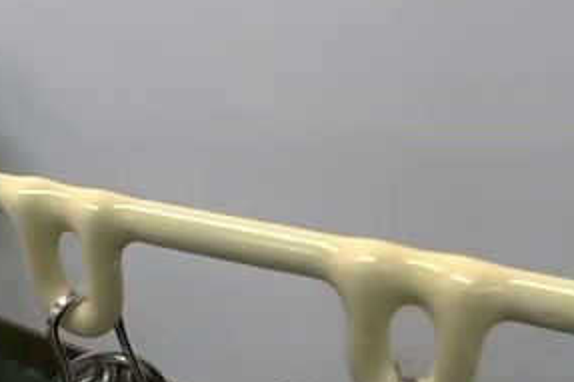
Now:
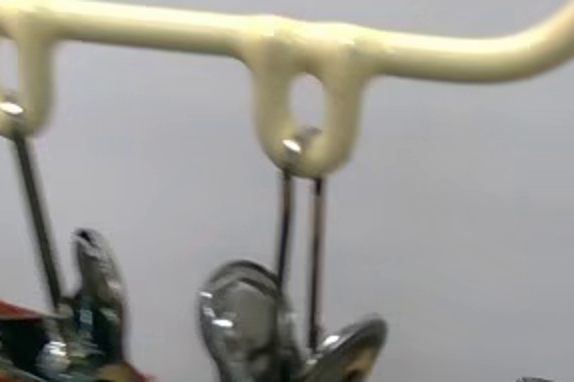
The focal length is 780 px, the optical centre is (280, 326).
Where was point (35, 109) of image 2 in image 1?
moved
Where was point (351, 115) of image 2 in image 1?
moved
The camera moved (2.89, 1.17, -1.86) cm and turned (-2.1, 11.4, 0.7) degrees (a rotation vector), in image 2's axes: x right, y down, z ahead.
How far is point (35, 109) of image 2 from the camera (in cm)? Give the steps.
Match in image 1: it moved, so can't triangulate
Estimated depth ≈ 17.4 cm
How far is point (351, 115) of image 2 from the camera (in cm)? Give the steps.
Match in image 1: it moved, so can't triangulate
Estimated depth ≈ 15.7 cm
